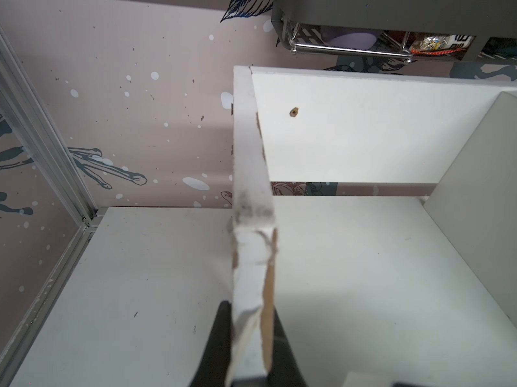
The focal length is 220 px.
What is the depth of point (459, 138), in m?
0.164
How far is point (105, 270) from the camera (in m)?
0.412
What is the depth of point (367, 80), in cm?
13.5
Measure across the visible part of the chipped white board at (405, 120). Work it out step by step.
True size ≈ 8.3 cm
Opposite edges: (403, 183), (408, 76)
Size in the image = √((408 − 403)² + (183 − 76)²) = 107 px
